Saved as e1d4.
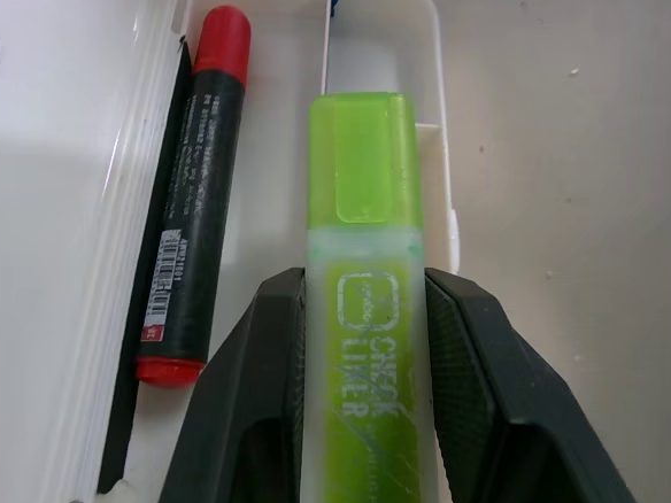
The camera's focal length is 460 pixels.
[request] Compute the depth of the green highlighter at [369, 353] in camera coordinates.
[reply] Its depth is about 8.6 centimetres.
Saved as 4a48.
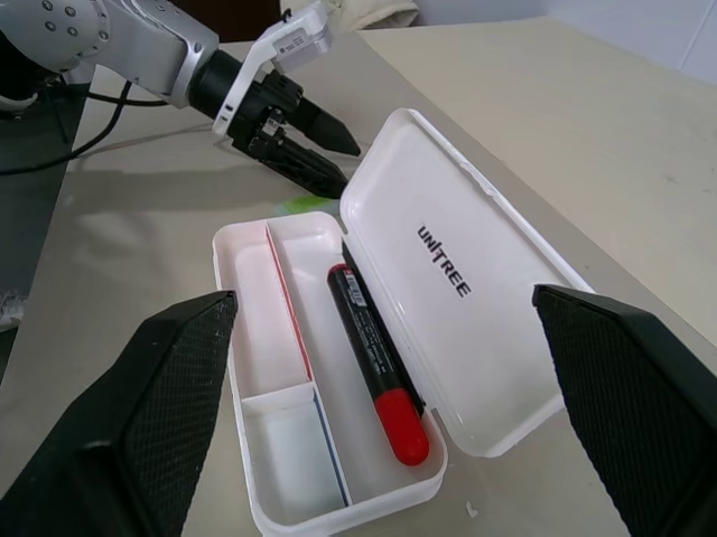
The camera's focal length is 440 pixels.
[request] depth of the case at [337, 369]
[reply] Around 23.2 centimetres.
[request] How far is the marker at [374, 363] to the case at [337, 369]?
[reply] approx 2.5 centimetres
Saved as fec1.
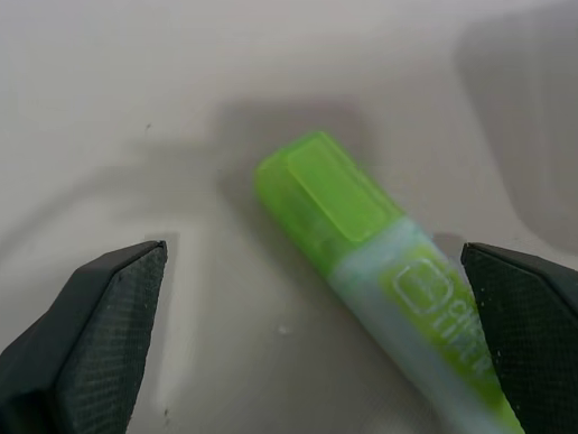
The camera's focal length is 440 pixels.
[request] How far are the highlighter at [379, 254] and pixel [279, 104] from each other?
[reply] That's roughly 6.3 centimetres.
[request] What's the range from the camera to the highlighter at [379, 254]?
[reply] Estimated at 9.8 centimetres.
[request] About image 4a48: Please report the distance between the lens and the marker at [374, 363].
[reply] That's 21.7 centimetres.
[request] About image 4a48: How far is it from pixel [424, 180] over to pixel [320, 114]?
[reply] Best guess: 16.8 centimetres.
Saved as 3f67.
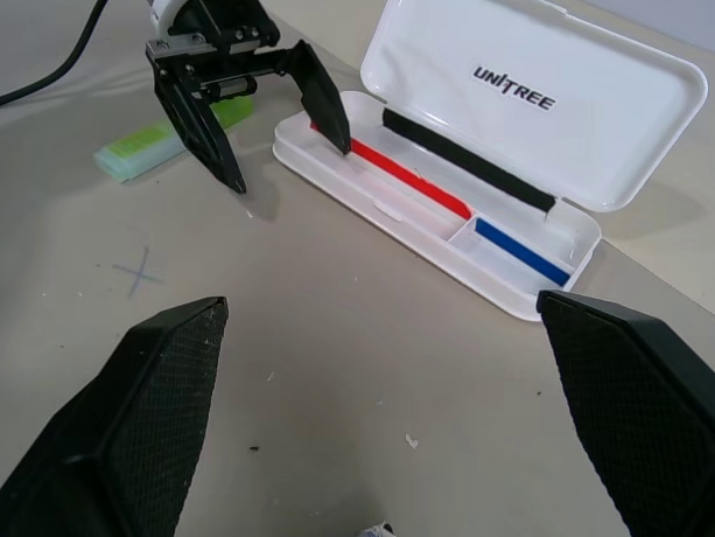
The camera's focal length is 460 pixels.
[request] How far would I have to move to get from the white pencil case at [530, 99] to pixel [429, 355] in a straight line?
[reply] approx 18.3 centimetres
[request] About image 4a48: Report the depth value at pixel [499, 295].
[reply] Maybe 19.2 centimetres.
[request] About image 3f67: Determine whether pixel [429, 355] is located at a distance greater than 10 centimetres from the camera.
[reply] Yes
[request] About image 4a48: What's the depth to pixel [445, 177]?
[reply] Maybe 22.8 centimetres.
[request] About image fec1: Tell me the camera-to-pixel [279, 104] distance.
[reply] I'd say 13.7 centimetres.
